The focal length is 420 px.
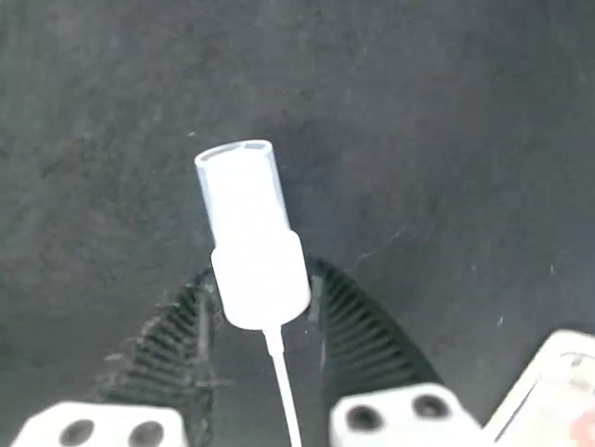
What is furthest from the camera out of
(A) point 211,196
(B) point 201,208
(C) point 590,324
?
(C) point 590,324

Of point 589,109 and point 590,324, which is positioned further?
point 590,324

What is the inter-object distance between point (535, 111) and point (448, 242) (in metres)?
0.049

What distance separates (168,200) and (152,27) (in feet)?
0.148

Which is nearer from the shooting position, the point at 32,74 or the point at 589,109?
the point at 32,74

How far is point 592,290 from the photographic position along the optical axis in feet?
0.551

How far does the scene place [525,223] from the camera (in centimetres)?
14.9

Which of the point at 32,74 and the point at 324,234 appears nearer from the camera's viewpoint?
the point at 32,74

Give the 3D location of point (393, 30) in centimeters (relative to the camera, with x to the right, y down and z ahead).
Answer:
(2.8, -5.1, 11.5)

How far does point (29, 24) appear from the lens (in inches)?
3.90

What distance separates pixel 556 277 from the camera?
16.2 centimetres

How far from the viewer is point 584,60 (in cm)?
12.9

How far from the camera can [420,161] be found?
0.433ft

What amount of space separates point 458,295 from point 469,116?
6.6cm

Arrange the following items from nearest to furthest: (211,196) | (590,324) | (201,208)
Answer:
(211,196) → (201,208) → (590,324)

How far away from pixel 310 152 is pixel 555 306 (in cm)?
12.1

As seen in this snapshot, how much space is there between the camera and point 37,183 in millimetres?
113

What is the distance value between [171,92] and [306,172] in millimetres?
43

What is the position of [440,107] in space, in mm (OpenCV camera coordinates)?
(44, -33, 126)

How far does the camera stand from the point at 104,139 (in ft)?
0.368

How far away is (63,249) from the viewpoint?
0.121 metres

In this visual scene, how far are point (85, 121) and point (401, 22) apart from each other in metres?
0.088

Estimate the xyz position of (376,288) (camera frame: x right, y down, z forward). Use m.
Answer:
(0.030, 0.024, 0.148)
